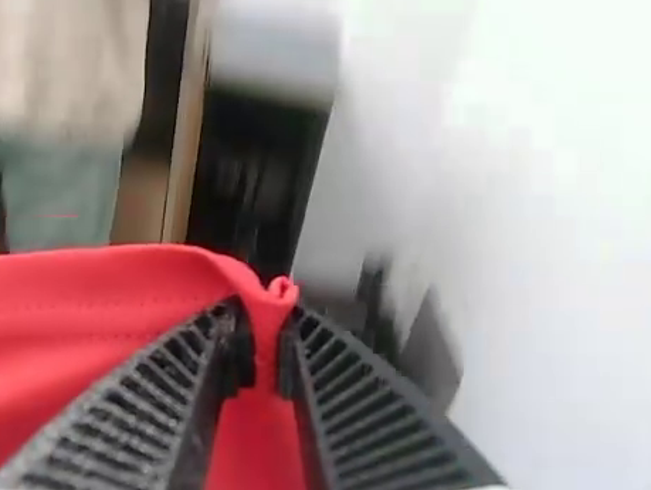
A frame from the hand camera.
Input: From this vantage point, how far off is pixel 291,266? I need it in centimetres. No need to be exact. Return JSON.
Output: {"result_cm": 185}
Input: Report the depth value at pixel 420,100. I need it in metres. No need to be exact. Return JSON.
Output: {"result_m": 1.54}
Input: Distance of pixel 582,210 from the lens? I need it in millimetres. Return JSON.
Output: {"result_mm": 972}
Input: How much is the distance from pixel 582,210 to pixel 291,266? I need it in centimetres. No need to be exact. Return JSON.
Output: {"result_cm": 100}
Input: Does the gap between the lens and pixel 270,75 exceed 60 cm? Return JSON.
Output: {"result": true}
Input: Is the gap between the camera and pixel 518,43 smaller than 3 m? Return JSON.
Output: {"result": true}
